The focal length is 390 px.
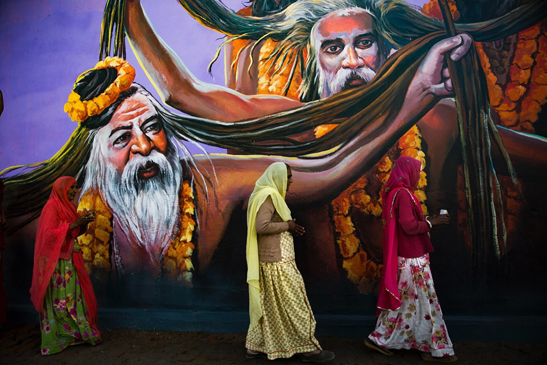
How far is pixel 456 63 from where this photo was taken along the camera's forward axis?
372 cm

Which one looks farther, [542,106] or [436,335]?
[542,106]

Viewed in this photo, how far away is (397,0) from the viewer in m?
3.87

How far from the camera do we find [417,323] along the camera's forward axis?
307 centimetres

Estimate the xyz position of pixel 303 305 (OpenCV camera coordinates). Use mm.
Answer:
(241, 977, 3064)

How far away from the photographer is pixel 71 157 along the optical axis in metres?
4.52

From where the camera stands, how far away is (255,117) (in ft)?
13.4

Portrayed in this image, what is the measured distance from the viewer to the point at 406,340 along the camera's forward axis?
310cm

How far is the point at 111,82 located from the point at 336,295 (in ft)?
11.2

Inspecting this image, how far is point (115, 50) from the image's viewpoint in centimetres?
448

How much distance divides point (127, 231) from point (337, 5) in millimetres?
3296

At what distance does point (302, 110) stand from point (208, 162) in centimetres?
114

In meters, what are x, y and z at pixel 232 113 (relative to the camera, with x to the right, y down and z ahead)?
(-0.44, -0.75, 4.16)

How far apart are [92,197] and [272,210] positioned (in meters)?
2.41

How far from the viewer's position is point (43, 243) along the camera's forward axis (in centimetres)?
356

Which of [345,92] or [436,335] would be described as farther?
[345,92]

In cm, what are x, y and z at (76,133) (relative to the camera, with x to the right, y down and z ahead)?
(-231, -58, 453)

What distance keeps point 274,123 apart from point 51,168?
8.98 ft

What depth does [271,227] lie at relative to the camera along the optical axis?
3.04 m

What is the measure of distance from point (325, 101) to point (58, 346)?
3470 mm
